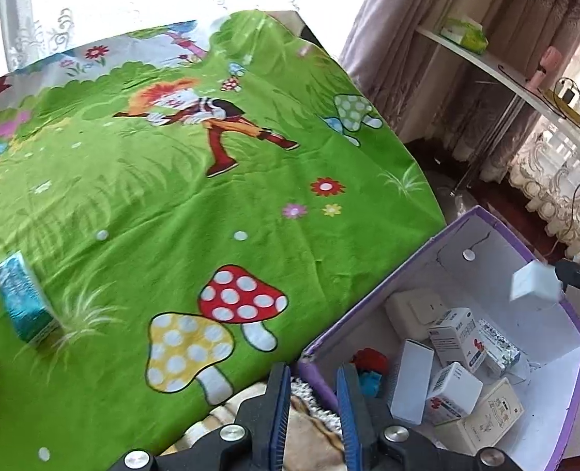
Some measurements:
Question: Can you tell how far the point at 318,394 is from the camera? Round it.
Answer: Around 7 inches.

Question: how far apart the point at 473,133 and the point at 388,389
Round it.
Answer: Around 60 inches.

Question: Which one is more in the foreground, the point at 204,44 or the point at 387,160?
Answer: The point at 387,160.

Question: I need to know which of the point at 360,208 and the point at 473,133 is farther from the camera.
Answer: The point at 473,133.

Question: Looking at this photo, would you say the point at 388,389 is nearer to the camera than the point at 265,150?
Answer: Yes.

